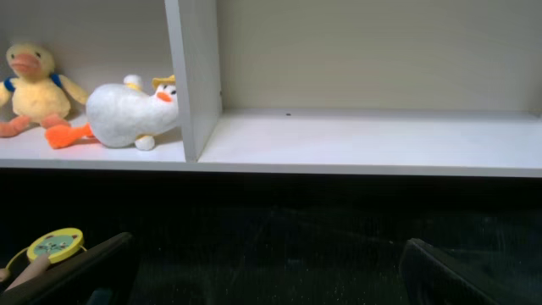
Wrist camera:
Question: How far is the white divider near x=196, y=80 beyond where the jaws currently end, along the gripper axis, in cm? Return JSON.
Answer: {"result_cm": 24.4}

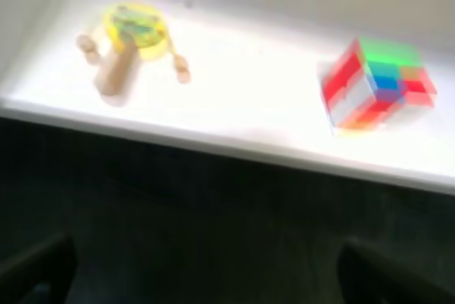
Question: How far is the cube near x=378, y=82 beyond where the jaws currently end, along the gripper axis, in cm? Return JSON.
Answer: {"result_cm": 12.6}

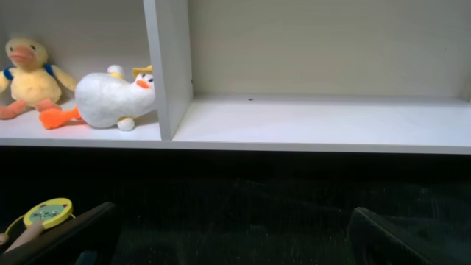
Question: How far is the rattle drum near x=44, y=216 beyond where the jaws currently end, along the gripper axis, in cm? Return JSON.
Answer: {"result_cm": 13.3}

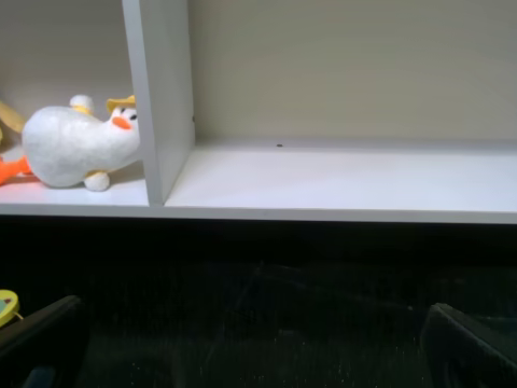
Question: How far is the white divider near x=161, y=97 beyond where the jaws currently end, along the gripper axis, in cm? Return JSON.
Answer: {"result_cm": 23.9}

